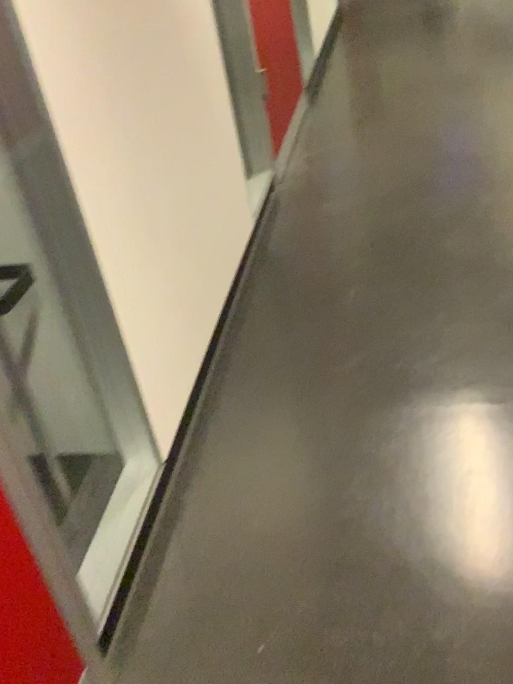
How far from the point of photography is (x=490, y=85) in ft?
12.8

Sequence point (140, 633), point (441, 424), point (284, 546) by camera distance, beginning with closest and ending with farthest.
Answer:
1. point (140, 633)
2. point (284, 546)
3. point (441, 424)

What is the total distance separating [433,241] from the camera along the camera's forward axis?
9.06 feet

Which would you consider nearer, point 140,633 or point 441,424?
point 140,633

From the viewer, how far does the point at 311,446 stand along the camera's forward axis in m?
2.05

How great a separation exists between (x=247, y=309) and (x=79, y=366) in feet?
3.04

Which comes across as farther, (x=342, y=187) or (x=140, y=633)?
(x=342, y=187)

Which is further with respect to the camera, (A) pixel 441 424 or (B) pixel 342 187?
(B) pixel 342 187

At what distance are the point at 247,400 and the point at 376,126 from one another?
6.55ft

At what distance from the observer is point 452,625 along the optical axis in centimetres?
157

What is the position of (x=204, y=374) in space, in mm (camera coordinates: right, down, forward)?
(-150, 94, 2366)

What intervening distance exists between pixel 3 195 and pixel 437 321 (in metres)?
1.32

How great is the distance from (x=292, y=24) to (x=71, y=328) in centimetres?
341

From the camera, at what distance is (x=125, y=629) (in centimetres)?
169

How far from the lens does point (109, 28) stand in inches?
70.9

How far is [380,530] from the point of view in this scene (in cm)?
179

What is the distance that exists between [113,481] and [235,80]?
1.79m

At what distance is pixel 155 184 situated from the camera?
2.07 m

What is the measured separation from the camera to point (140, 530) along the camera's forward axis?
1.88m

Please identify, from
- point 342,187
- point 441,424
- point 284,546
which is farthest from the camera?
point 342,187

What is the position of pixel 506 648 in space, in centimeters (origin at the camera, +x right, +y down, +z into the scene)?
(45, 55, 151)

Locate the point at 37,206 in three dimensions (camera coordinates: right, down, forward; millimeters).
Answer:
(-422, -260, 1536)

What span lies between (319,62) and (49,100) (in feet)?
11.9
